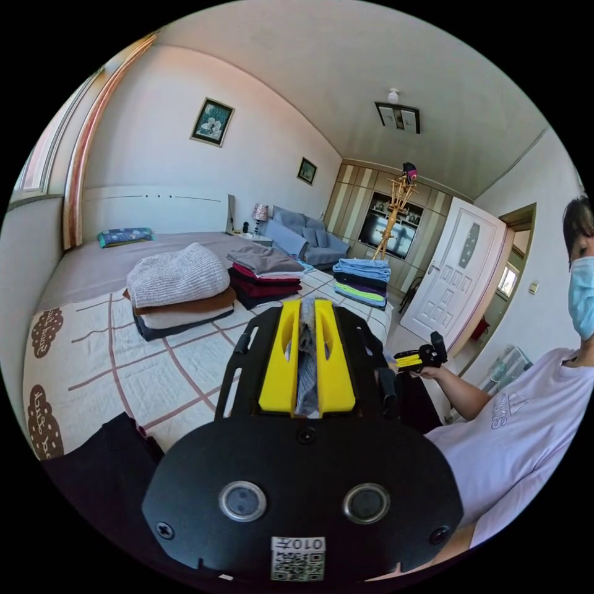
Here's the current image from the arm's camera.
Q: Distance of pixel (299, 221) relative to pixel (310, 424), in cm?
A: approx 357.0 cm
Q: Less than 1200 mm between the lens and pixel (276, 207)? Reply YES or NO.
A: NO
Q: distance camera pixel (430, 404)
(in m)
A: Around 0.541 m.
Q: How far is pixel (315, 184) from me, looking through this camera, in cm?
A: Close to 339.0 cm.
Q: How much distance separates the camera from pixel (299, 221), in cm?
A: Somewhere near 321.4 cm.
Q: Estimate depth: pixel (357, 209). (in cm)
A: 387.7 cm, roughly.
